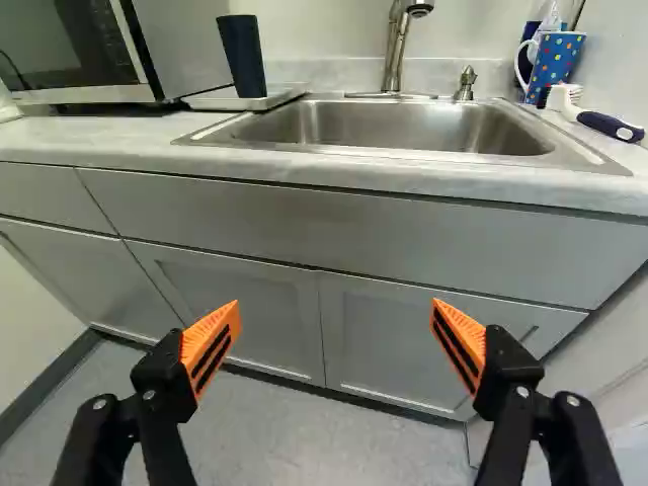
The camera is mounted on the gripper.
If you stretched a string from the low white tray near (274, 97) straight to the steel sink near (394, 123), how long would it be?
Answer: About 12.9in.
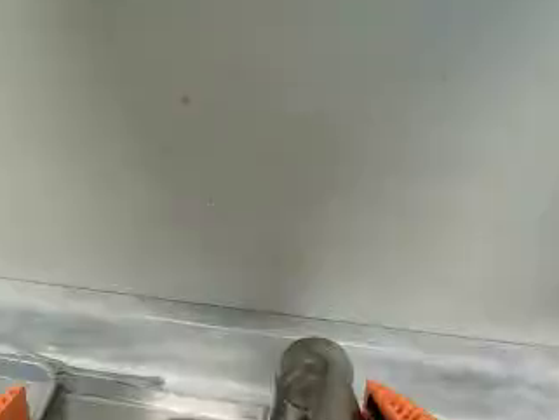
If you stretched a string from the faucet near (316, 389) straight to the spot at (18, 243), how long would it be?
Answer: About 11.7in.
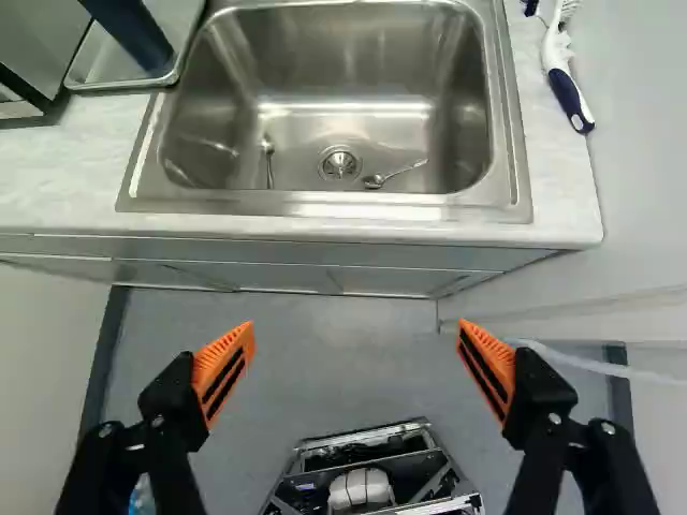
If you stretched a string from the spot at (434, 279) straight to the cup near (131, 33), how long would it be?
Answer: About 30.4in.
